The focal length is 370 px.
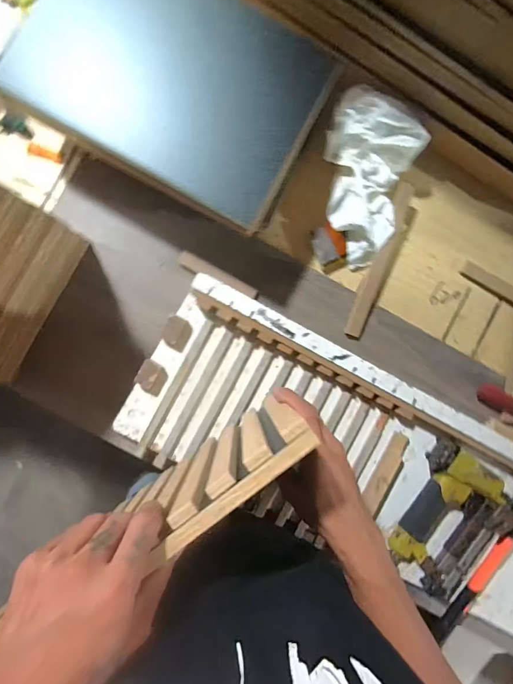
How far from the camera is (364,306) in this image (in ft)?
1.784

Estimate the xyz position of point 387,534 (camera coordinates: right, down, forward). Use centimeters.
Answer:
(18.8, 27.6, 53.0)

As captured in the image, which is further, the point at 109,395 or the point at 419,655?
the point at 109,395

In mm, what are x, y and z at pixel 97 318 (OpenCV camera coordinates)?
(-234, -35, 545)

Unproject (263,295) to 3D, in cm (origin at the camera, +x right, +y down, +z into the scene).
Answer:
(1.1, -6.9, 54.6)

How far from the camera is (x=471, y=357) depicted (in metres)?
0.570

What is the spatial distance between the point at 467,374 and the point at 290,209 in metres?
0.374

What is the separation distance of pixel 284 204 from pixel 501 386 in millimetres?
435

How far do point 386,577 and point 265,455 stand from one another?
189mm

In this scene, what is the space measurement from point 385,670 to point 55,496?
1380 mm

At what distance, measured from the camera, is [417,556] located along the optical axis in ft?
1.714

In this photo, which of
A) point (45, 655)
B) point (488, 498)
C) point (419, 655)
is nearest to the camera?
point (45, 655)

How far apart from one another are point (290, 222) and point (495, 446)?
0.437 metres

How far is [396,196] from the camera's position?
0.528 meters

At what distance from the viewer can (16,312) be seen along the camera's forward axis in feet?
1.527

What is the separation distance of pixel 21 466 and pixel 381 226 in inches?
55.19

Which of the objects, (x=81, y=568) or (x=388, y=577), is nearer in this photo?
(x=81, y=568)

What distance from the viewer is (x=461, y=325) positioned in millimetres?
566

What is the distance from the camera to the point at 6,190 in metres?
0.353

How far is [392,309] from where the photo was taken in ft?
1.837

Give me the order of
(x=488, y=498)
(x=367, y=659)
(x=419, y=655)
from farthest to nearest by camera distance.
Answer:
(x=488, y=498) > (x=419, y=655) > (x=367, y=659)

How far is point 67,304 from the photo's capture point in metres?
0.540

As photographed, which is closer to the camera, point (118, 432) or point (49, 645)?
point (49, 645)
